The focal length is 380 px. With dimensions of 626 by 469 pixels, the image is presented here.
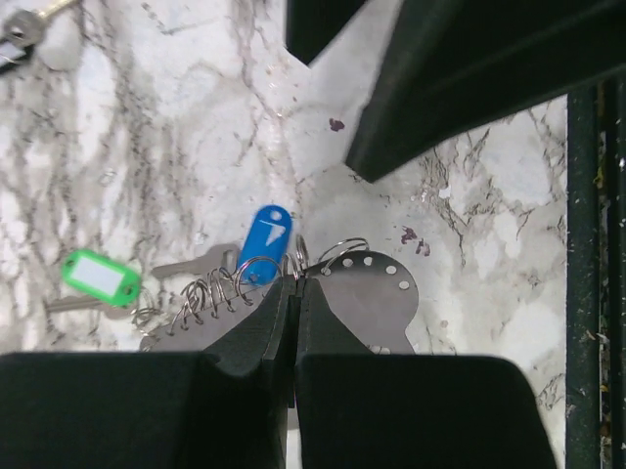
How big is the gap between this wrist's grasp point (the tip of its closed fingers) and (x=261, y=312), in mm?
43

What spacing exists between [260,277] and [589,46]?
16.7 cm

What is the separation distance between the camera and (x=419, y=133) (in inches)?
4.29

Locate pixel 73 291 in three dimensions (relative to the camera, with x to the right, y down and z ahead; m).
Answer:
(-0.142, 0.031, 0.222)

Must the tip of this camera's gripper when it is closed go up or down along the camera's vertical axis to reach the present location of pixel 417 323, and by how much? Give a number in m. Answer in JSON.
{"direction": "down", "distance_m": 0.029}

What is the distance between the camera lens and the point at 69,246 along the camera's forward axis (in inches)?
8.88

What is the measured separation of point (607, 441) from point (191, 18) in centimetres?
35.5

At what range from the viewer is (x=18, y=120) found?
0.234 m

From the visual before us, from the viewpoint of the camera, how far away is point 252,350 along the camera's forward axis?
0.080 meters

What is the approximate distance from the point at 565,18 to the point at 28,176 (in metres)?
0.273

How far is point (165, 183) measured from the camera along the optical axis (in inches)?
9.00

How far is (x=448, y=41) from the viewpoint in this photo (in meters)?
0.086

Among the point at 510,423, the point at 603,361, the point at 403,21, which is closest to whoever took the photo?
the point at 510,423

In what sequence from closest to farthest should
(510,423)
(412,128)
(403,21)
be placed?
(510,423) < (403,21) < (412,128)

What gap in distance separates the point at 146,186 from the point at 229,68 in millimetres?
88

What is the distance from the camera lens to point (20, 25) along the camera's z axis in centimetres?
23.9

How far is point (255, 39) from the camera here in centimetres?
23.8

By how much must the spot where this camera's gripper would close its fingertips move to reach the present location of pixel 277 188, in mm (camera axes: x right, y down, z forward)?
(-16, -49, 78)

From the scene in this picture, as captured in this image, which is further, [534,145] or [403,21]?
[534,145]

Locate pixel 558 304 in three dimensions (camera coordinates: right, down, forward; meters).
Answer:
(0.139, 0.037, 0.219)

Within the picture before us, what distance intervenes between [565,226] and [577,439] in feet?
0.394

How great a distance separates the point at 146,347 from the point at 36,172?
126mm

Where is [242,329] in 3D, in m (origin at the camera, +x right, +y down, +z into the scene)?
(-0.018, 0.022, 0.093)

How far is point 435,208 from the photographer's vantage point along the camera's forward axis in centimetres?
22.5

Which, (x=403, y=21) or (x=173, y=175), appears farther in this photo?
(x=173, y=175)

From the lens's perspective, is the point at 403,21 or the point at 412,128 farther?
the point at 412,128

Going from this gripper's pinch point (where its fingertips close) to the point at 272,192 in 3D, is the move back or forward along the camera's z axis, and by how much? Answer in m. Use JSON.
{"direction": "forward", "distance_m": 0.078}
